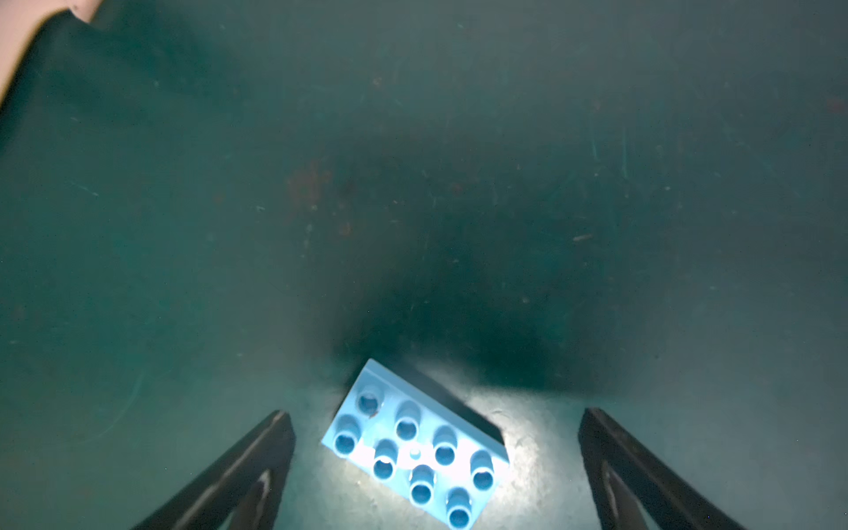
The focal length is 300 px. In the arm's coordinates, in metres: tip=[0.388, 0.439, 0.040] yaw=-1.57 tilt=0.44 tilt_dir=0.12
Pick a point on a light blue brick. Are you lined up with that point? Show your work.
Light blue brick: pixel (415, 452)
Going straight down, the gripper lands at: (430, 414)
Error right in the image ≈ -0.005 m
Error up in the image ≈ -0.013 m
Image right, in the arm's axes = (cos(yaw), sin(yaw)) = (cos(-1.57), sin(-1.57)) = (0.001, -1.000)
Image up, in the arm's axes = (-sin(yaw), cos(yaw)) = (1.000, 0.001)
Move = error right · image right + error up · image up = -0.005 · (0.001, -1.000) + (-0.013) · (1.000, 0.001) = (-0.013, 0.005) m
Target = tip + move = (0.388, 0.439) + (-0.013, 0.005) = (0.375, 0.444) m
Distance to move = √((-0.013)² + 0.005²) = 0.014 m
Lined up (within 0.02 m)? 0.014 < 0.02, so yes
